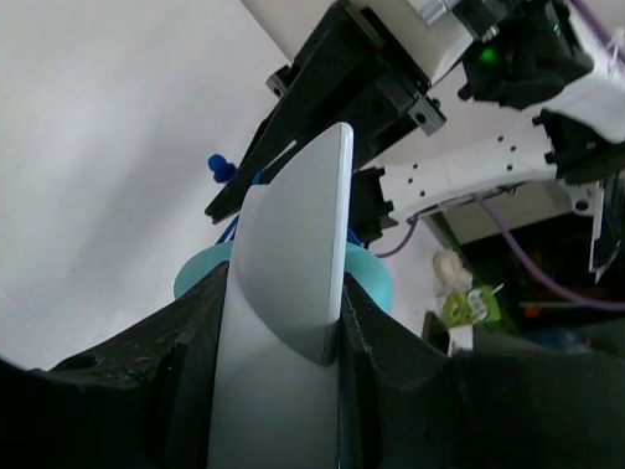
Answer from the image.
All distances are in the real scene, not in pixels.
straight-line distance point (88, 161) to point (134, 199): 57 millimeters.
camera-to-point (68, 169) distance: 447 millimeters.
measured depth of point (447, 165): 579 millimeters.
